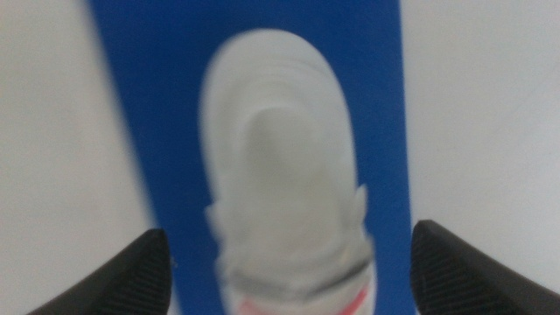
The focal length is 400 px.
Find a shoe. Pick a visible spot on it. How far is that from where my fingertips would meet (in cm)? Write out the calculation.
Where the fingertips would meet: pixel (296, 254), depth: about 11.9 cm
Shoe: pixel (280, 175), depth: about 15.3 cm
Forward = object depth - fingertip depth = 15.3 - 11.9 = 3.4 cm
Right of the fingertips: about -0.5 cm
Down from the fingertips: about -2.2 cm
Total distance = sqrt(forward^2 + right^2 + down^2) = sqrt(3.4^2 + (-0.5)^2 + (-2.2)^2) = 4.1 cm
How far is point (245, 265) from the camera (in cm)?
16.4
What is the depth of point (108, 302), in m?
0.082
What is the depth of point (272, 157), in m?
0.151
